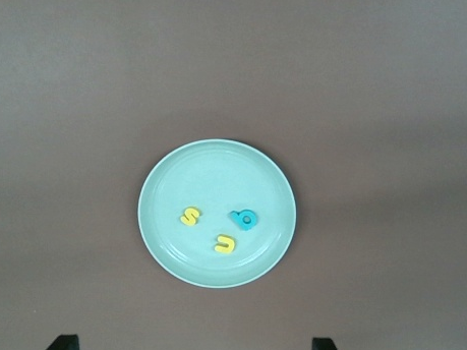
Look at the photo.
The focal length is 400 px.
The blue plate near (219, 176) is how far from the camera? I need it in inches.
19.7 in

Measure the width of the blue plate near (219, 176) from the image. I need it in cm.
19.8 cm

